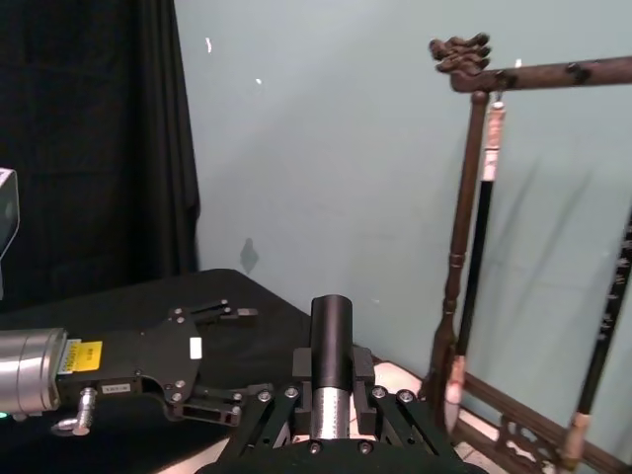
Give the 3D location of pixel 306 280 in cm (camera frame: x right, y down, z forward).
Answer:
(-1.1, 7.2, 63.6)

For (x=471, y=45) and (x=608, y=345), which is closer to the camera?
(x=608, y=345)

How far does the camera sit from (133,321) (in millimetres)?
595

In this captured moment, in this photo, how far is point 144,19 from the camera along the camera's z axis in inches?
30.73

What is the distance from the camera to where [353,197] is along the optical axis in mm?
527

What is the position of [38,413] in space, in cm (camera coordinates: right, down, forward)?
(-19.2, 12.3, 26.9)

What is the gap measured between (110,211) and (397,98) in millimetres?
699

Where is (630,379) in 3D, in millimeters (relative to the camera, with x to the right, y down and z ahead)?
(259, 117, 316)

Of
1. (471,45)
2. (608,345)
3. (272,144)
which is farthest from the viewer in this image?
(272,144)

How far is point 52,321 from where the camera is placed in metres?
0.592

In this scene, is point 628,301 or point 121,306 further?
point 121,306

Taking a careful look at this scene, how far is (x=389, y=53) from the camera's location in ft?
1.455

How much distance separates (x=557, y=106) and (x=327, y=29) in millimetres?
307

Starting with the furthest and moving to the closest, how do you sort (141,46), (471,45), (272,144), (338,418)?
1. (141,46)
2. (272,144)
3. (471,45)
4. (338,418)

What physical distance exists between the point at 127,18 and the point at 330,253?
0.659m

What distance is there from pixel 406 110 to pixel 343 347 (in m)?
0.350

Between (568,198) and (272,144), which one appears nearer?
(568,198)

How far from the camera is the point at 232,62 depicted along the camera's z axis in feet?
2.268

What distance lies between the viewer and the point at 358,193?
1.698 feet

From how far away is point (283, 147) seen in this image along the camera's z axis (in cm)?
61.9

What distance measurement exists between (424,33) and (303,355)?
0.381m

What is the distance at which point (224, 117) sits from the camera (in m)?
0.743

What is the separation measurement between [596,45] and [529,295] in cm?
21.6
